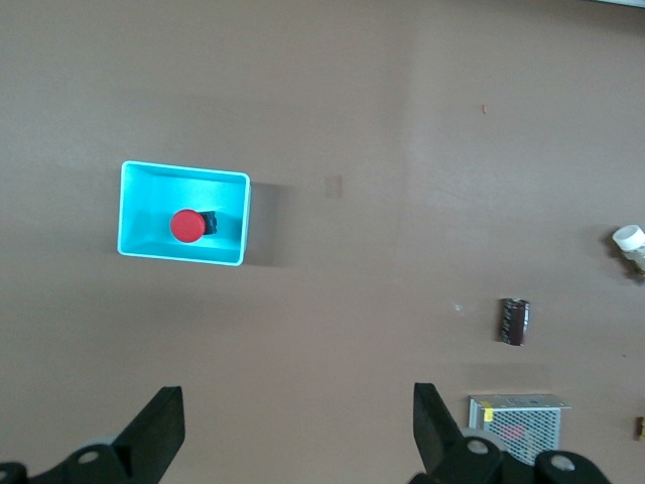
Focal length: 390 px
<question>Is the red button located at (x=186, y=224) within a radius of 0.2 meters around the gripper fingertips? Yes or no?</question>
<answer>no</answer>
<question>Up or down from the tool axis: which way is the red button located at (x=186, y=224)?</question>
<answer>up</answer>
